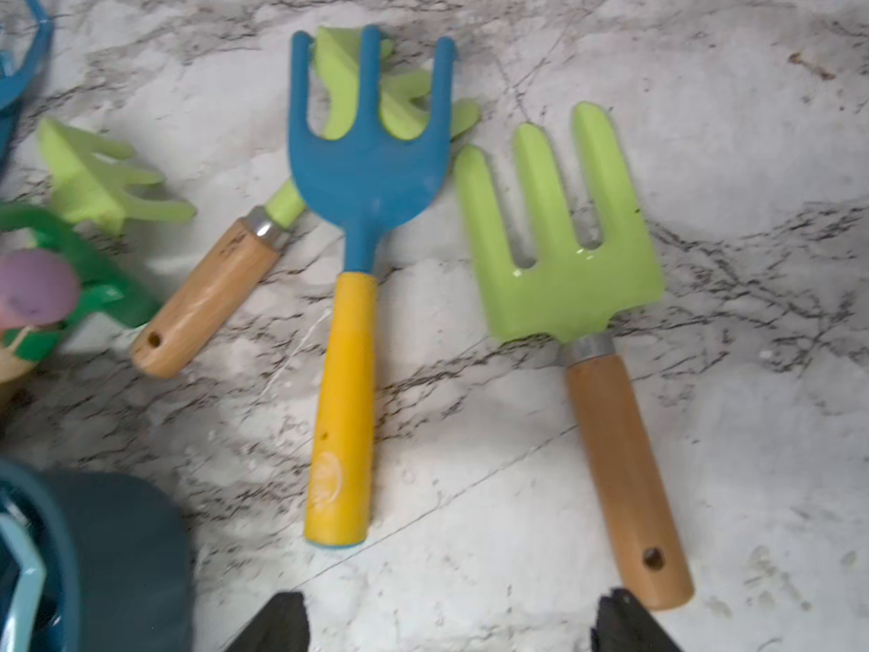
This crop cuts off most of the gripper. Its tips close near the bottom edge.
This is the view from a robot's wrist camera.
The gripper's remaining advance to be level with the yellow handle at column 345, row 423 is 90 millimeters.
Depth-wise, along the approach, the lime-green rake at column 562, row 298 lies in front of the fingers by 117 millimeters.
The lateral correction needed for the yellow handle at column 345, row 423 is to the left.
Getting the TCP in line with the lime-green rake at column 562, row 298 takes 44 millimeters to the right and 23 millimeters up.
